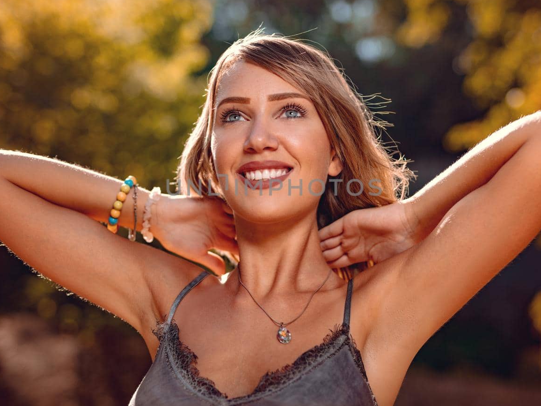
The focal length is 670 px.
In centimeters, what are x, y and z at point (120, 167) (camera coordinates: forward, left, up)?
(715, 160, 38)

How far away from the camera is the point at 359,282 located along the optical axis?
2.12 m

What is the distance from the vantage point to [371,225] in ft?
7.36

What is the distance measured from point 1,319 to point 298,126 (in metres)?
7.24

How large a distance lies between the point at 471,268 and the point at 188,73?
28.5 feet

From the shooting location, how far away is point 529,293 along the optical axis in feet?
48.2

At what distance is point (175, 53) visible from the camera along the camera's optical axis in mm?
8277

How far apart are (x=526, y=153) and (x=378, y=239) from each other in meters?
0.62

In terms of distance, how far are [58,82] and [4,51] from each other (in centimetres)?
62

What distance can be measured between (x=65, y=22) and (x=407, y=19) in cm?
1378

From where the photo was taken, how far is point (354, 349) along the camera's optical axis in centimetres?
196

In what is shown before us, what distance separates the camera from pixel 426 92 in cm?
1785

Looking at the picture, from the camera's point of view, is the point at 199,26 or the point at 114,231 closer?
the point at 114,231

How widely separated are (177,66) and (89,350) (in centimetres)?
367

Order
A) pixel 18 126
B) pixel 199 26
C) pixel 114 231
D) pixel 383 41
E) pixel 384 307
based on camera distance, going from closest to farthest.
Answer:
1. pixel 384 307
2. pixel 114 231
3. pixel 18 126
4. pixel 199 26
5. pixel 383 41

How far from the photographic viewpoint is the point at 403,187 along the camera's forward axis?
2662 millimetres

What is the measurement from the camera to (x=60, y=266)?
226 cm

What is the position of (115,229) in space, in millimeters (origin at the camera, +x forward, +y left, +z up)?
(2431, 562, -95)

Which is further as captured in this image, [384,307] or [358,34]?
[358,34]

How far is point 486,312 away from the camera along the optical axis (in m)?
14.5

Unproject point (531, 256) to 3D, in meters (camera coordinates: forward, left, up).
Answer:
(15.23, -5.95, -1.22)

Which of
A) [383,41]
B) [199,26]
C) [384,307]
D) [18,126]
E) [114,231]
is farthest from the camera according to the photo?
[383,41]

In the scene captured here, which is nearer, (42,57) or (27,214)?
(27,214)
